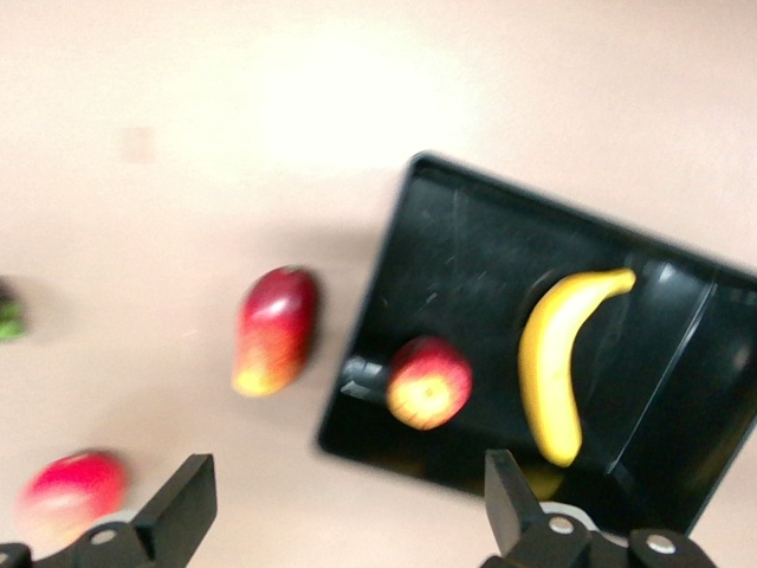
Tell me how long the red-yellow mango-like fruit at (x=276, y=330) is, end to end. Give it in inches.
4.3 in
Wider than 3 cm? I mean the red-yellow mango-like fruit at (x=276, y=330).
Yep
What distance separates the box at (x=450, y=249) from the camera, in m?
0.410 m
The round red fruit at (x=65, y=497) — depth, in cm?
41.1 cm
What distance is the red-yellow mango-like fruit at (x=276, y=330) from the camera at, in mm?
373 mm
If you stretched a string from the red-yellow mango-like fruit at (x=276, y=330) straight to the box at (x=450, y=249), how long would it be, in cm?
16.6 cm
